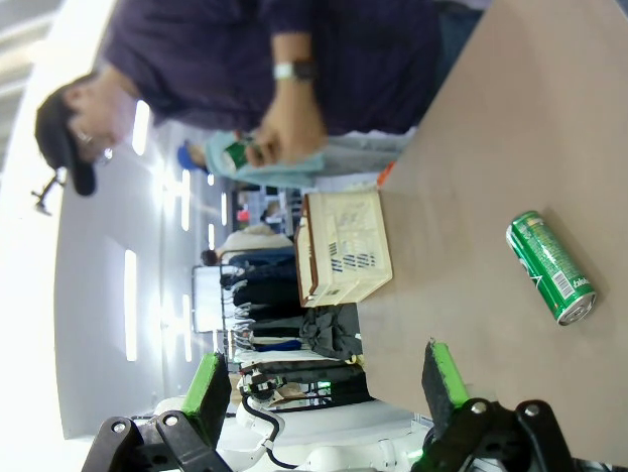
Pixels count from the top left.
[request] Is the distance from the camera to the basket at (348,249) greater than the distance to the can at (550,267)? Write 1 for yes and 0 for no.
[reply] 1
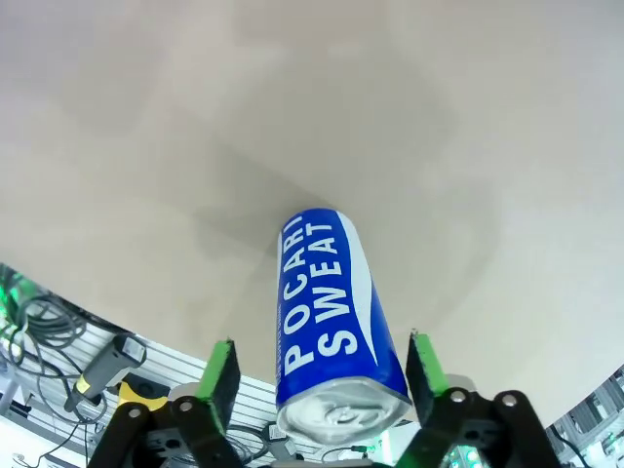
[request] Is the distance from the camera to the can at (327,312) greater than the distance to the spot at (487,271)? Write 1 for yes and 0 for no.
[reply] 0
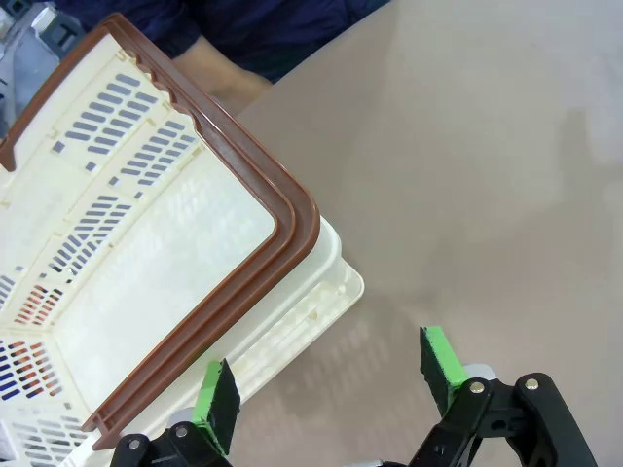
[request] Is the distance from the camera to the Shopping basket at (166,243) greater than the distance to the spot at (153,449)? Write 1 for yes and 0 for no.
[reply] 1
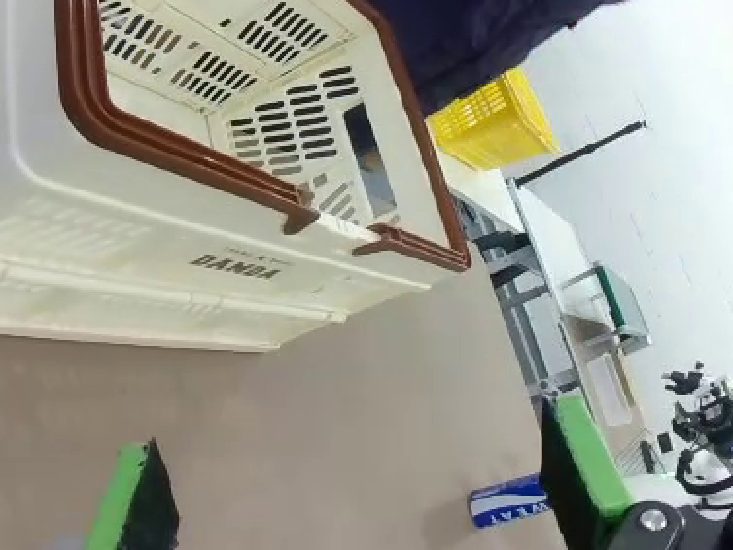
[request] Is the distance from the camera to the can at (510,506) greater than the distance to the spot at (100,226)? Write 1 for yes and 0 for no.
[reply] 1
